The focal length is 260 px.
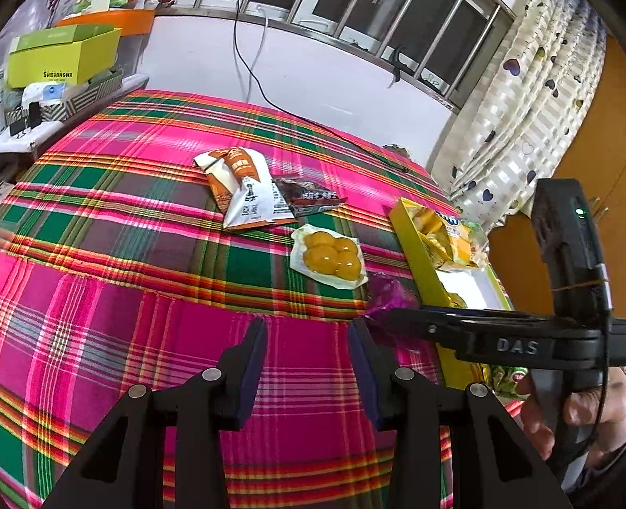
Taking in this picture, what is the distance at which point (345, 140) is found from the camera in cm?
51.6

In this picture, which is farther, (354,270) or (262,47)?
(262,47)

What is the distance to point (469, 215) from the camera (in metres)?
0.890

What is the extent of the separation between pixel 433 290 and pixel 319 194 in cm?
15.3

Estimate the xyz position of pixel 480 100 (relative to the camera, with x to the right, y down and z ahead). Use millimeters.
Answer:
(526, -482, 558)

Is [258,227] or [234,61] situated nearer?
[258,227]

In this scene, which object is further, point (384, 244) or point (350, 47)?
point (350, 47)

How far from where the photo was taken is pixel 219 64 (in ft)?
1.796

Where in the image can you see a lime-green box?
[62,61]

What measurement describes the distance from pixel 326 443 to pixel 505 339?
12.2 centimetres

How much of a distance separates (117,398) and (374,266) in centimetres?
25.3

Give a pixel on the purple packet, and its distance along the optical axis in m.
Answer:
(390, 293), 0.195 m

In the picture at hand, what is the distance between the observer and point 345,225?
293 millimetres

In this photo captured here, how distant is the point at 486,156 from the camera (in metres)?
0.693

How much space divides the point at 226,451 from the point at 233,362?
7.9 centimetres

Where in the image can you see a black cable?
(299, 117)

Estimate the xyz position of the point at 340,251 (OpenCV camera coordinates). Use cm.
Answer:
(2.5, -0.3, 22.8)

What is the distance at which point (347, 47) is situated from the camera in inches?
21.81

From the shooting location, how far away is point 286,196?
242 millimetres

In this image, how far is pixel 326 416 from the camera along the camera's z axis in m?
0.144
